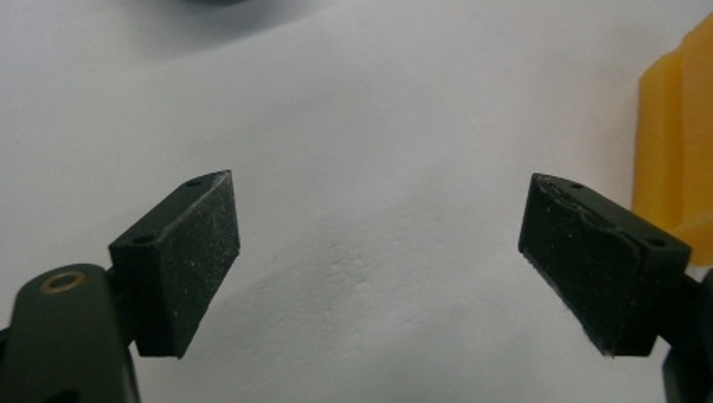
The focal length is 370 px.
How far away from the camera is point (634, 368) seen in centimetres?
13.3

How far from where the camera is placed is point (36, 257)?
0.447ft

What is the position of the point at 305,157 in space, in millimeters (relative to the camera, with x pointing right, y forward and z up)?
(-23, 162, 20)

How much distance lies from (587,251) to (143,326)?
3.65 inches

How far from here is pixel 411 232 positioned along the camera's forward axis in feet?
0.491

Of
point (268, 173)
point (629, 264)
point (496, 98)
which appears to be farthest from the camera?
point (496, 98)

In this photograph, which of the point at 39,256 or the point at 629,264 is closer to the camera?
the point at 629,264

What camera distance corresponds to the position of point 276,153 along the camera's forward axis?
16.2cm

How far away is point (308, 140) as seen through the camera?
16.6cm

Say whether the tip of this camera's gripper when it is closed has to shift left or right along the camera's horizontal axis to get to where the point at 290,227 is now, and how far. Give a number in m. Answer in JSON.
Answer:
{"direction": "left", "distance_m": 0.031}

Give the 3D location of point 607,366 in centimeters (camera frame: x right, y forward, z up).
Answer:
(9.2, 13.2, -6.0)

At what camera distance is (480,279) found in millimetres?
143

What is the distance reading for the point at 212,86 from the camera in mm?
175

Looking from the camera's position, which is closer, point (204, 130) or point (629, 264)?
point (629, 264)

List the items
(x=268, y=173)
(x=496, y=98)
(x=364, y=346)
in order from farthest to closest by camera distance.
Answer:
(x=496, y=98) > (x=268, y=173) > (x=364, y=346)

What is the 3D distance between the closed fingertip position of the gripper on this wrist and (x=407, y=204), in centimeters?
5.1

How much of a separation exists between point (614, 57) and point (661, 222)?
0.361 feet

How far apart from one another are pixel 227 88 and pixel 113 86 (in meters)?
0.054

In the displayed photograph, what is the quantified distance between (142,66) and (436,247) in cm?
16.5

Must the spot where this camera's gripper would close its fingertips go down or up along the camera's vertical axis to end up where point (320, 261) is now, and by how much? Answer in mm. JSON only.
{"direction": "down", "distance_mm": 28}

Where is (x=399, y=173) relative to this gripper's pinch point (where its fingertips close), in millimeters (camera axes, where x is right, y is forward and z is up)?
(14, 53, 8)

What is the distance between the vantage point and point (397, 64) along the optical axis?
0.619 ft

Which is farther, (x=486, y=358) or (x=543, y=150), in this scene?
(x=543, y=150)

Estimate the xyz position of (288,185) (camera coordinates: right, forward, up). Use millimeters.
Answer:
(-29, 155, 7)

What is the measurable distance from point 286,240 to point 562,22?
0.662ft

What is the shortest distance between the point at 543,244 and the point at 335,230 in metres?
0.079

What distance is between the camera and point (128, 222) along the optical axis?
0.144 meters
